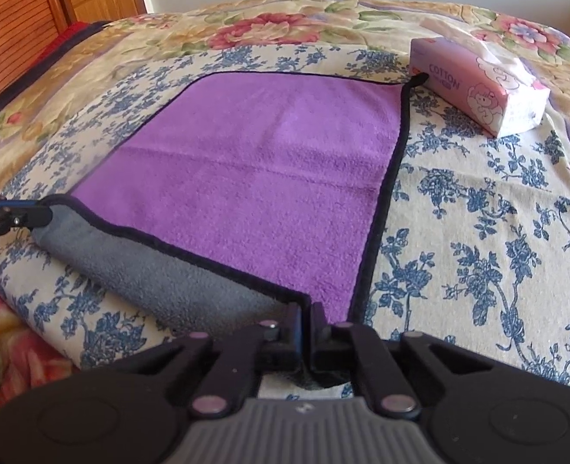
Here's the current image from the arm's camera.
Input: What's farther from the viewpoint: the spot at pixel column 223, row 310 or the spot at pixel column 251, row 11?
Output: the spot at pixel column 251, row 11
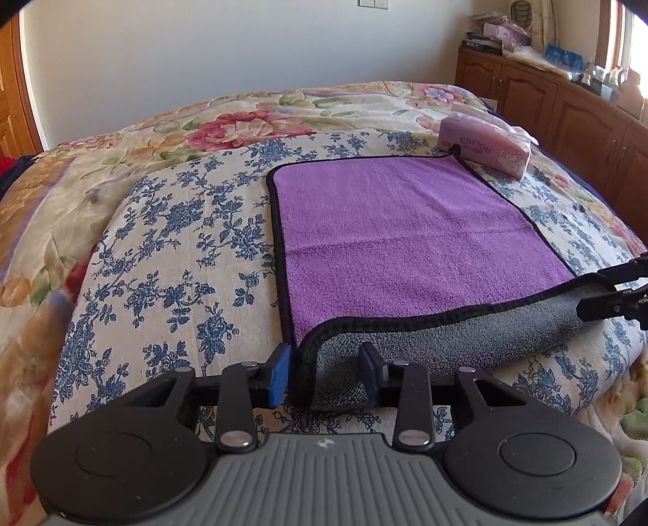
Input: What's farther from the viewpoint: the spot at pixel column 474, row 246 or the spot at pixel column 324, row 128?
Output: the spot at pixel column 324, row 128
